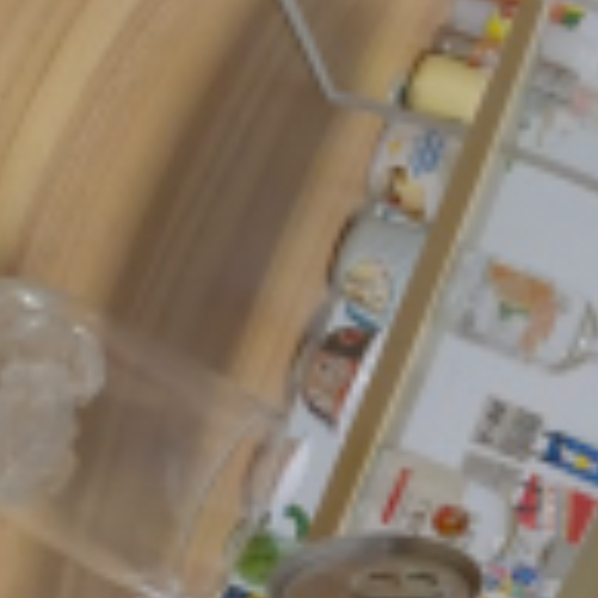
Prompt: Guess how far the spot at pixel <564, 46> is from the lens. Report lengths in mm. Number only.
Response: 613

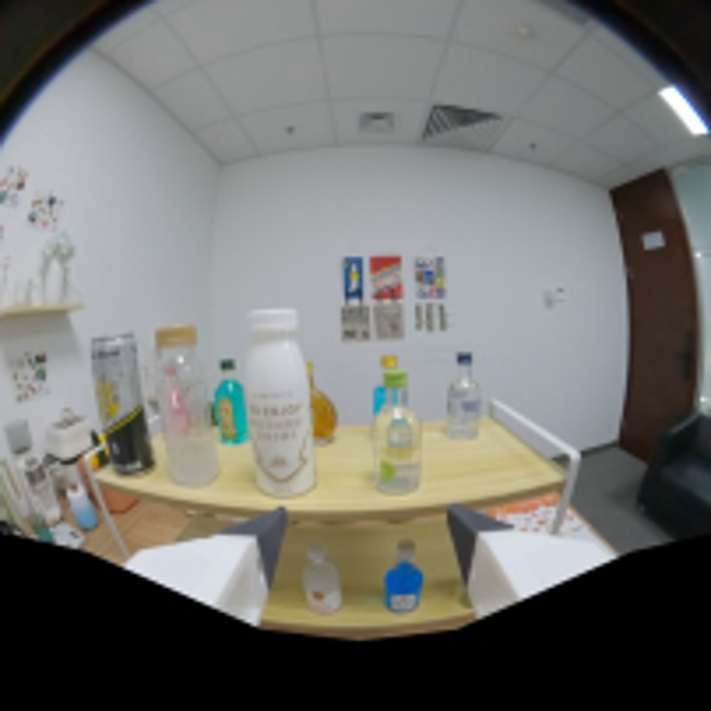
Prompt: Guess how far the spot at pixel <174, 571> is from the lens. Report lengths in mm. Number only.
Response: 58

